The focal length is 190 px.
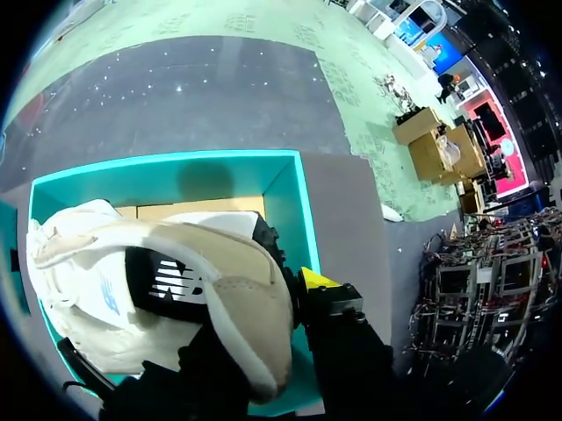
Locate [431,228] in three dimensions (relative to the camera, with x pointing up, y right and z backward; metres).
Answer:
(-0.315, 1.744, -1.703)

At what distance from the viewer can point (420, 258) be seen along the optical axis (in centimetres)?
151.5

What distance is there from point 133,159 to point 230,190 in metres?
0.141

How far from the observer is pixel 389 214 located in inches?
54.67

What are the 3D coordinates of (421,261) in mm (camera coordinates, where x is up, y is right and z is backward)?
(-633, 1436, -1513)

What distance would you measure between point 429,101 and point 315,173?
4.760 m

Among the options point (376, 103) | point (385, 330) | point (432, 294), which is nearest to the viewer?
point (385, 330)

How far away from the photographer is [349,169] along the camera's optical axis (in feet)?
1.293

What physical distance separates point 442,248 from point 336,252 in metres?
2.458

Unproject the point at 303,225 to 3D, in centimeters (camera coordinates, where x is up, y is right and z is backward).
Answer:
(-2.2, 1.7, -17.3)

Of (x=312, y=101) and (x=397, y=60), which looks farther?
(x=397, y=60)

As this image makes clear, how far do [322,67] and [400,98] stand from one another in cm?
149.5

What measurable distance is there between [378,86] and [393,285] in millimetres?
2459

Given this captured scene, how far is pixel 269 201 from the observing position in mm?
273

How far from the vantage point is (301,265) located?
0.597 feet

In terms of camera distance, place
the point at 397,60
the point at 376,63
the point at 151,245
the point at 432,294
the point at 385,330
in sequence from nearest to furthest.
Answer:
the point at 151,245
the point at 385,330
the point at 432,294
the point at 376,63
the point at 397,60

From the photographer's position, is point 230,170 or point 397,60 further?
point 397,60

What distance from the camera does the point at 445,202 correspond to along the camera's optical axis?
2.011 m

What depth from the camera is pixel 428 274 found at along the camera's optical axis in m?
1.479

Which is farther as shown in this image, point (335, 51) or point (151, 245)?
point (335, 51)

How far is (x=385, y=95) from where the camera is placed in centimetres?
199.8

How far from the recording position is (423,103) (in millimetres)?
2612

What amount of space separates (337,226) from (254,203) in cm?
16.7
